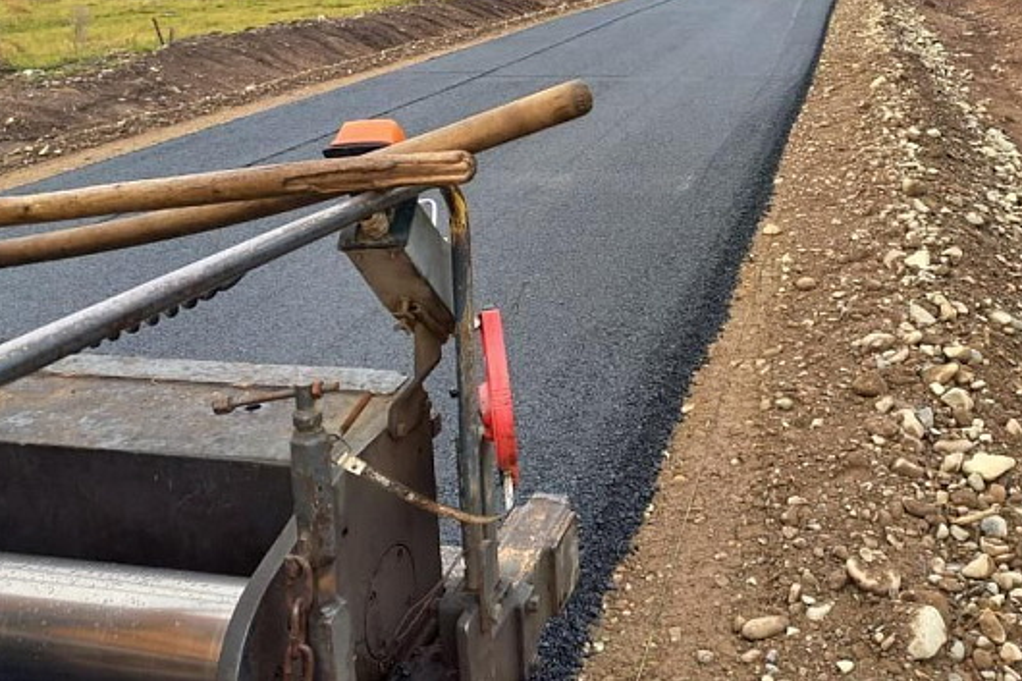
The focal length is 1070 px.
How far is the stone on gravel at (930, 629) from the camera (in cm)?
275.2
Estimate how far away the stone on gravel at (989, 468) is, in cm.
340.8
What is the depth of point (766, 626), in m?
2.873
